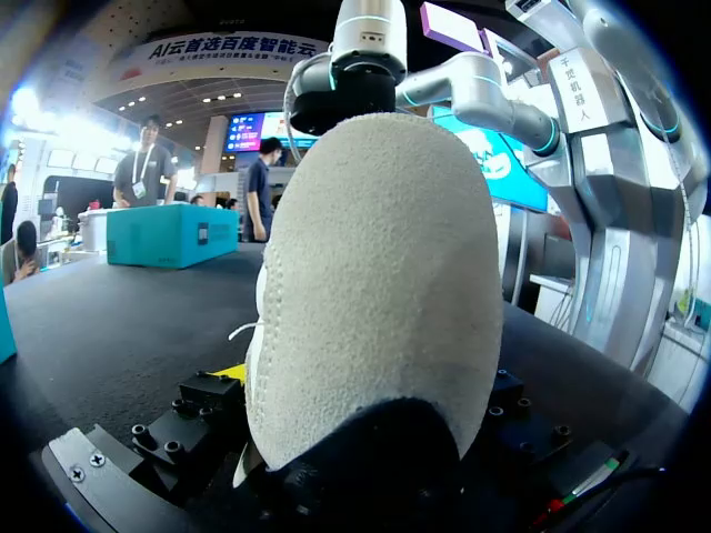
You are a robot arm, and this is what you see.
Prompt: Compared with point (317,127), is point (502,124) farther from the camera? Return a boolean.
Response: true

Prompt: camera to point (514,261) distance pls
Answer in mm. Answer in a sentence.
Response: Point (514,261) sits about 1721mm away.

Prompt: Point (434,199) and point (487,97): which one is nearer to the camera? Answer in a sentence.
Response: Point (434,199) is in front.

